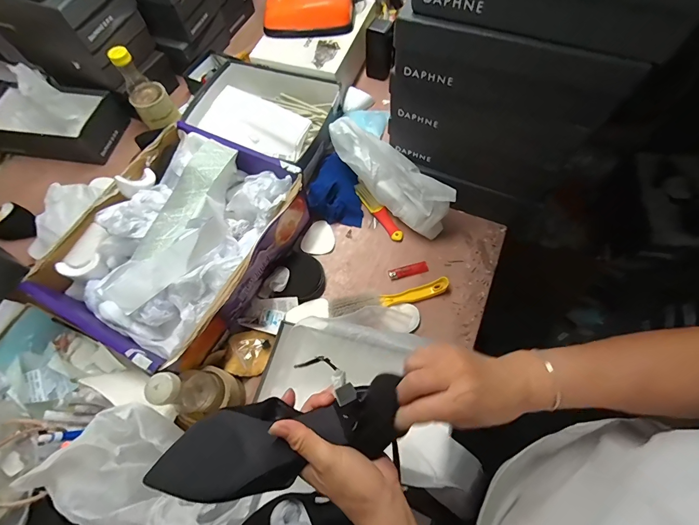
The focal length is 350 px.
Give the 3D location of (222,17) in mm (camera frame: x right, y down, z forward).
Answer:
(-351, -675, 971)

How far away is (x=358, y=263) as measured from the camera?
72.5 centimetres

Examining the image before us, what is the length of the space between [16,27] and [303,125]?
66.0 cm

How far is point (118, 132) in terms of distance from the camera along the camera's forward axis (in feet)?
2.924

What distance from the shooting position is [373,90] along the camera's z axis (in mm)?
948

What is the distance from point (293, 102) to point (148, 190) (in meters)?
0.403

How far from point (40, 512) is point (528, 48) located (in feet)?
2.755

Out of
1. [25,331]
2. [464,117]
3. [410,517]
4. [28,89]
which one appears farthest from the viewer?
[28,89]

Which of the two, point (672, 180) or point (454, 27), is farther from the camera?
point (672, 180)

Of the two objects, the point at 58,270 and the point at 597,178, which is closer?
the point at 58,270

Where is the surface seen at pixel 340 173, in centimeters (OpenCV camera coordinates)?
(-2.0, -19.6, 77.9)

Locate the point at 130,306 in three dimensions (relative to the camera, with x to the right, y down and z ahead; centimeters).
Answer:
(-34.4, 6.9, 55.2)

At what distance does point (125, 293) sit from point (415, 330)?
485 mm

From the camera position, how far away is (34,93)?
0.782 metres

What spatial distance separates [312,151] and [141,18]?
0.529 m

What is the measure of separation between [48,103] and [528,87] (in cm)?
101.1

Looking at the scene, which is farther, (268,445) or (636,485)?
(268,445)

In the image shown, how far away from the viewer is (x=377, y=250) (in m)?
0.736

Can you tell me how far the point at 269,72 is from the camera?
2.767 feet

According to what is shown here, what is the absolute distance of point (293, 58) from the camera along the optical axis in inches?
32.57

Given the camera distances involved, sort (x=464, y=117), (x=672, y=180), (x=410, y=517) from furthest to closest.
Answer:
(x=672, y=180) → (x=464, y=117) → (x=410, y=517)

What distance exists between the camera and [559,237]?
104.3 centimetres

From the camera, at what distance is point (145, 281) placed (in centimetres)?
55.2
